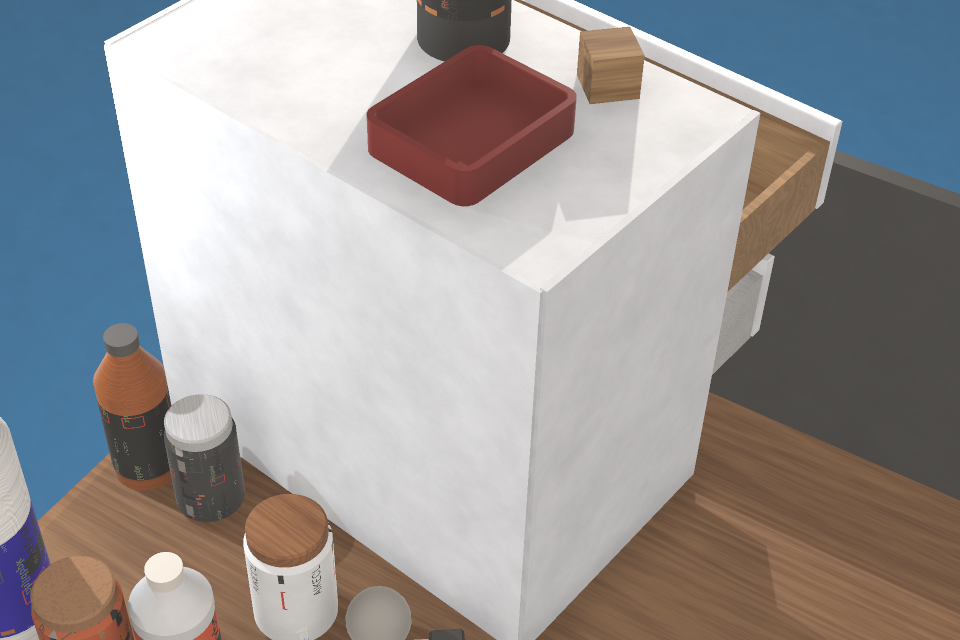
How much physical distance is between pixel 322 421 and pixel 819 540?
0.479 meters

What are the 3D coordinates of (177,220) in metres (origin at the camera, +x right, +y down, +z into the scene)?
(-0.259, -0.085, 1.263)

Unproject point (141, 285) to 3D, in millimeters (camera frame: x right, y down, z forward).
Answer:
(-685, -70, 2984)

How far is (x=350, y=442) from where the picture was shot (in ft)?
4.182

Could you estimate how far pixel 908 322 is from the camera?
150.7cm

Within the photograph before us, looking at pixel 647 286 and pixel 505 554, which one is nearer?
pixel 647 286

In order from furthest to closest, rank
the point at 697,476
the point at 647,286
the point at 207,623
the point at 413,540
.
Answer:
the point at 697,476 > the point at 413,540 > the point at 207,623 > the point at 647,286

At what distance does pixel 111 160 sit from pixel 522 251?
7.980ft

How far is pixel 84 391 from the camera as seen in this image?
9.092 feet

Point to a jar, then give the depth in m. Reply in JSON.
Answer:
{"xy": [291, 568], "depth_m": 1.211}

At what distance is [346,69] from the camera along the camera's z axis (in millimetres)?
1167

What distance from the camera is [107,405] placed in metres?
1.330

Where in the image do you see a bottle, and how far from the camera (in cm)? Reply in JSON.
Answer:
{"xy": [133, 409], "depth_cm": 132.9}

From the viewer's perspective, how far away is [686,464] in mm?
1403

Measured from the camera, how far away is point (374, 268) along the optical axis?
1.102m

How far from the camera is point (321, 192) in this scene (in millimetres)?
1093

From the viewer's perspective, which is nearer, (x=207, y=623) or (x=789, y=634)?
(x=207, y=623)

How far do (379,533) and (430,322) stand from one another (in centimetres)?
31.2

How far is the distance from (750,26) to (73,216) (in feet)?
5.675
